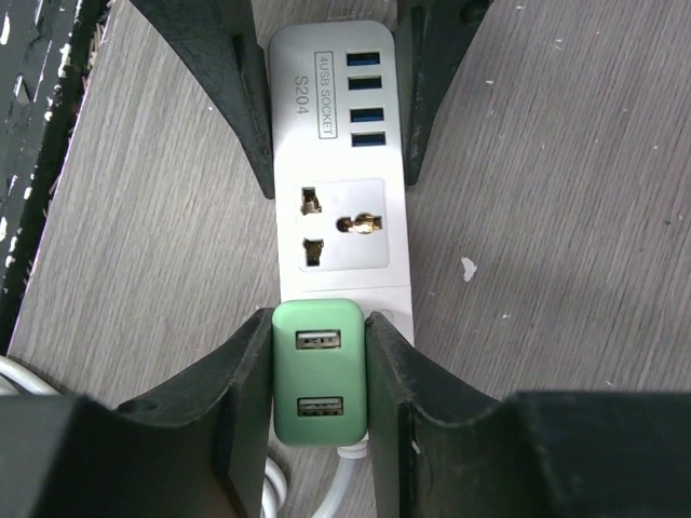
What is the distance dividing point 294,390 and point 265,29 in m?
0.162

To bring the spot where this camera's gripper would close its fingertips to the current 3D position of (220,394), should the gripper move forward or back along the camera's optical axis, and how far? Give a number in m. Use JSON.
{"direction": "back", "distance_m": 0.069}

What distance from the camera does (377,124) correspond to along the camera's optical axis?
17.7 cm

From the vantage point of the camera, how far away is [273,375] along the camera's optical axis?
4.98 inches

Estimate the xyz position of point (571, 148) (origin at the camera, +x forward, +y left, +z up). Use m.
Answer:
(0.210, -0.100, 0.049)

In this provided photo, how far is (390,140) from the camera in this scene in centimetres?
17.6

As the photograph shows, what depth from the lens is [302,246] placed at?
6.80 inches

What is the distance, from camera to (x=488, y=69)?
8.21 inches

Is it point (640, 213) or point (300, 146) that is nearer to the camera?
point (300, 146)

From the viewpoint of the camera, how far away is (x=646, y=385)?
214 mm

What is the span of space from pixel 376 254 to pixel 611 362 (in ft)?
0.413

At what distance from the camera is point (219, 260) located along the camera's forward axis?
211 mm

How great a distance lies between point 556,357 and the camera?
21.4 centimetres

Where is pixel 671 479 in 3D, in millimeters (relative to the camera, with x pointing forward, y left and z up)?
(30, -21, -14)

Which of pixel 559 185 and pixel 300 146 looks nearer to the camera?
pixel 300 146

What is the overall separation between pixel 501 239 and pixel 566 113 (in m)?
0.062

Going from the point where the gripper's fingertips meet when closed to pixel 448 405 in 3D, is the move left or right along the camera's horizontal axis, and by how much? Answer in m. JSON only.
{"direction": "right", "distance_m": 0.025}

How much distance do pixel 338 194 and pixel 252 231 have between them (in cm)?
5.6

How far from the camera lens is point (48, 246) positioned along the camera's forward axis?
211mm

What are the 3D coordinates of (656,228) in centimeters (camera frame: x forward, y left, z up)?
(21.1, -13.8, 1.4)

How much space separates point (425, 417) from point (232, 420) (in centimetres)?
3.7

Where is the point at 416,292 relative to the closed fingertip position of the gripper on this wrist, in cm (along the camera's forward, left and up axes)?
(6.3, -4.1, 0.5)

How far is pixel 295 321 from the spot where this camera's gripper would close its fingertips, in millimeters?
23

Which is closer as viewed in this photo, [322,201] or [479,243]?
[322,201]

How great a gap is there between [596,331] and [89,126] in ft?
0.816
